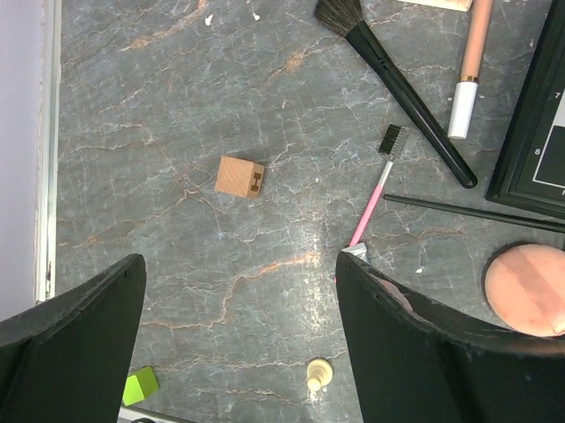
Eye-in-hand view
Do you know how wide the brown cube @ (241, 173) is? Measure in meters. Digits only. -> 0.037
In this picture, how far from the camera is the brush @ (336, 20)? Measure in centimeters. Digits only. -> 30.5
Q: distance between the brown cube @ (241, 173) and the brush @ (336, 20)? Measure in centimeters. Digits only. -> 14.3
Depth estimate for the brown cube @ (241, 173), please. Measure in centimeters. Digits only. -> 31.5
